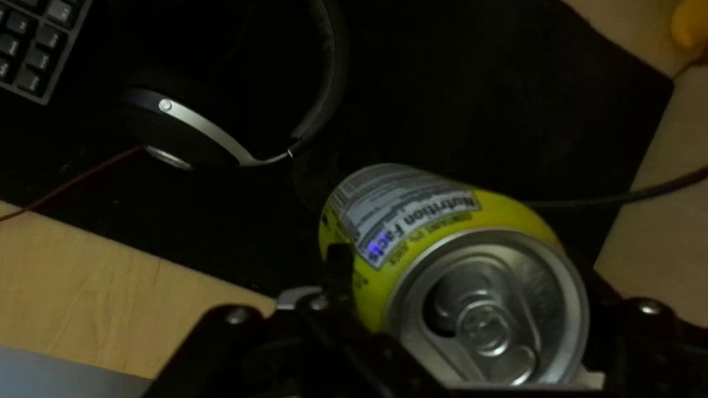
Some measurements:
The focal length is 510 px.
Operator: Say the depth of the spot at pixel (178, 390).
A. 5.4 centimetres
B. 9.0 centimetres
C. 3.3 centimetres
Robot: B
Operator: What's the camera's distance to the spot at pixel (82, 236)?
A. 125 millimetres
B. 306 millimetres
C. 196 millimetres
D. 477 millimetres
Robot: D
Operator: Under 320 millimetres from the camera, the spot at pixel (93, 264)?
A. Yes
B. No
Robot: B
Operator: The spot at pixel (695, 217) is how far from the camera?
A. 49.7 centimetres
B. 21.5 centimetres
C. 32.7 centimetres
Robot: A
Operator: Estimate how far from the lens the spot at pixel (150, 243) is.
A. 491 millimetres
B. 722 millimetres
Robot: A
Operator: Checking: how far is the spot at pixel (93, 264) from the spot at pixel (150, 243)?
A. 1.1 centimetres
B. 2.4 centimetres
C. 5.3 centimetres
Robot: C
